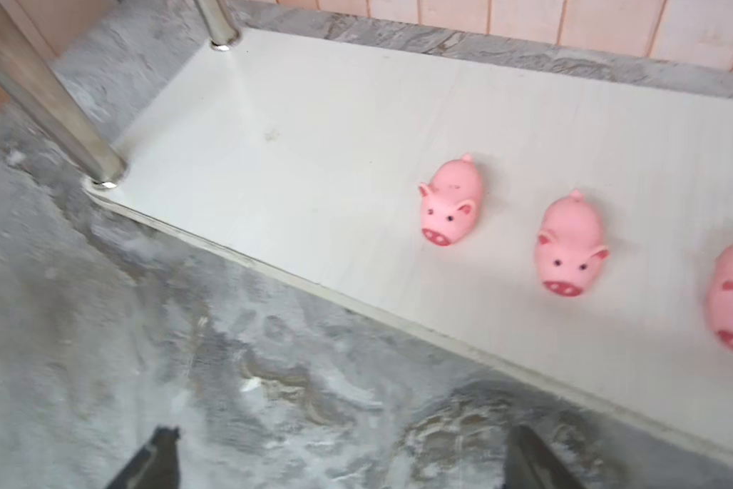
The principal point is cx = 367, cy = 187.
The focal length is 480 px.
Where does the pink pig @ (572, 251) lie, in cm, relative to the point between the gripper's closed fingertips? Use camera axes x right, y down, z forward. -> (10.9, -1.9, 13.9)
